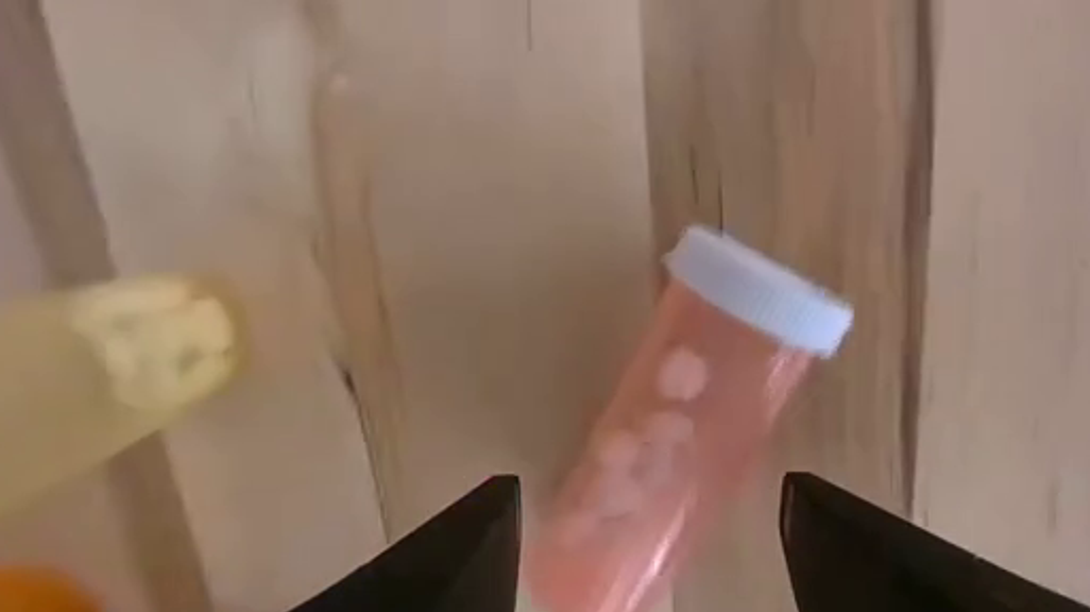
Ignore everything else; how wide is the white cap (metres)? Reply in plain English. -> Width-wise, the white cap comes in at 0.010 metres.
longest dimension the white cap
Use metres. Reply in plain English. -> The length of the white cap is about 0.029 metres.
